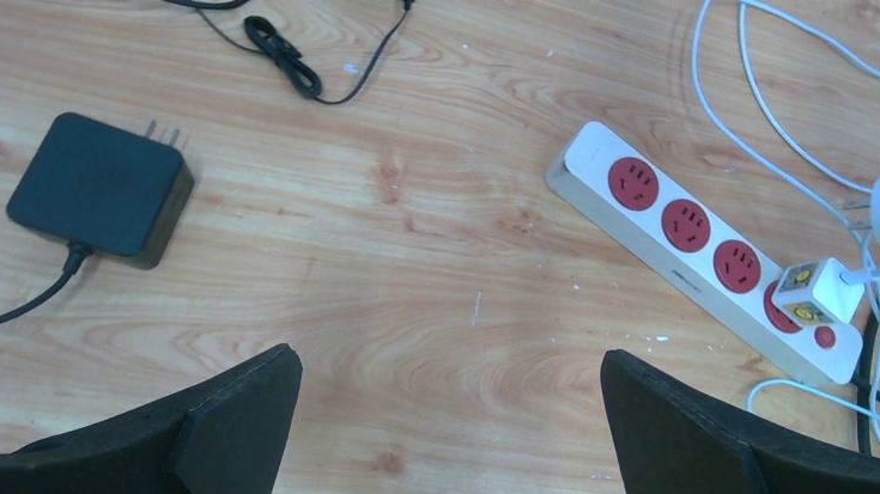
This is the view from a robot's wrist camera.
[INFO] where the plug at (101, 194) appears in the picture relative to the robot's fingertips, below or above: above
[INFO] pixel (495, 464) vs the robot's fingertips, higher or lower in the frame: lower
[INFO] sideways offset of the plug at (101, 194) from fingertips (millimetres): left 175
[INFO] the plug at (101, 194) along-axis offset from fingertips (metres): 0.11
